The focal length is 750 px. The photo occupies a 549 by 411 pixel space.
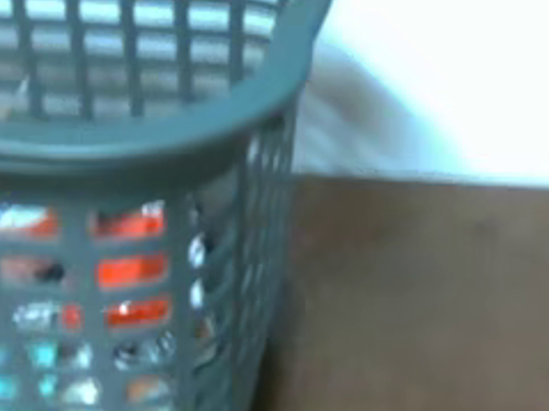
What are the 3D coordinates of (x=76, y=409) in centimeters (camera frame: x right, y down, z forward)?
(-8.1, 8.5, 32.5)

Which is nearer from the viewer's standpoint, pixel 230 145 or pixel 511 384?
pixel 230 145

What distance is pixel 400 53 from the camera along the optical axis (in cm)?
64.6

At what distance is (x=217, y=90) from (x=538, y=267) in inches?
11.73

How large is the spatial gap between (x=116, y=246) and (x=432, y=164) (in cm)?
48.7

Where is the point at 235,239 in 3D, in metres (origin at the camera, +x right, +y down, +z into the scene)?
(-0.015, 0.014, 0.302)

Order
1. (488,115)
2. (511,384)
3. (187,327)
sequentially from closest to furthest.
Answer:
(187,327)
(511,384)
(488,115)

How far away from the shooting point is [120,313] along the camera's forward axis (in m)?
0.315

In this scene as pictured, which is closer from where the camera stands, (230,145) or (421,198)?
(230,145)

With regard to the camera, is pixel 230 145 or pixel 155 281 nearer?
pixel 230 145

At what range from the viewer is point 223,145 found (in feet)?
0.799

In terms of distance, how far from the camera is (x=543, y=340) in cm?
52.6

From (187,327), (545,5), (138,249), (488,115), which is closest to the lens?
(138,249)

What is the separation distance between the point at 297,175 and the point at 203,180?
0.481 m

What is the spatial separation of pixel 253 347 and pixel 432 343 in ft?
0.567

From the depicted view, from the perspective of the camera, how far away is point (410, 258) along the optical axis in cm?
61.5

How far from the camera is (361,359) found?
52.4cm

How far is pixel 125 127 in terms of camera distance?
227 millimetres

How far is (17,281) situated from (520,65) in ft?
1.595

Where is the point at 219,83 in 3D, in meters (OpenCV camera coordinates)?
(-0.036, -0.084, 0.521)

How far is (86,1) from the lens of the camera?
0.518m

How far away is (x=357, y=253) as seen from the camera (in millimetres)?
624

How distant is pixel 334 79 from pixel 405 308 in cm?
22.5
